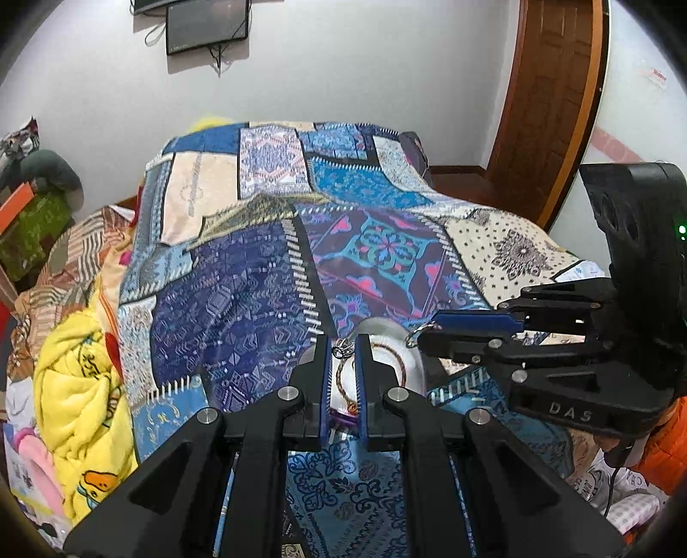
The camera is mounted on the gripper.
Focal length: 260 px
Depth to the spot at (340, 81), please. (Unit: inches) 46
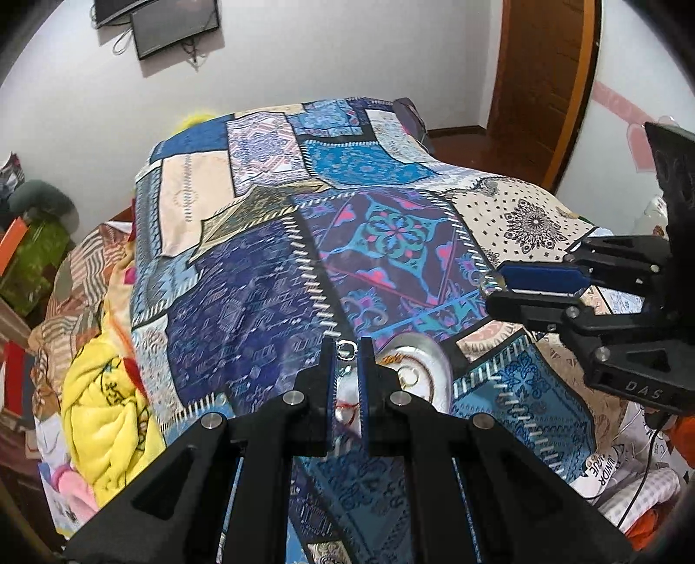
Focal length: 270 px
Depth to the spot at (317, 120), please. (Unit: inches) 25
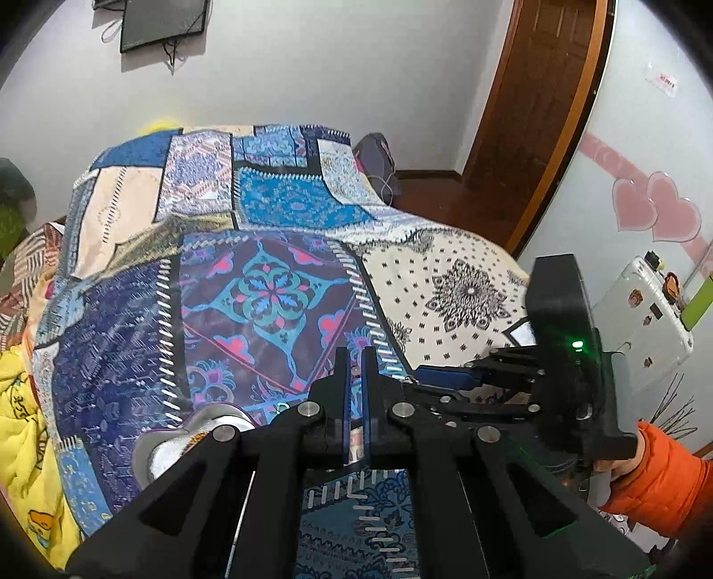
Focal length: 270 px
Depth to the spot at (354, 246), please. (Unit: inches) 13
